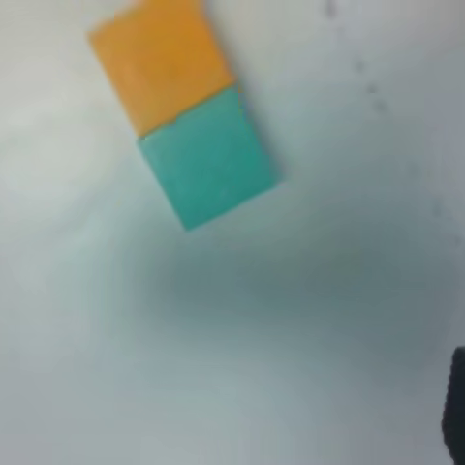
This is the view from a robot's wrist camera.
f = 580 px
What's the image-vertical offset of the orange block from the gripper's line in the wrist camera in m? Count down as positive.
-0.047
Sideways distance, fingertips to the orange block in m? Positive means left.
+0.009
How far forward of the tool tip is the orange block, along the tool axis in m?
0.154
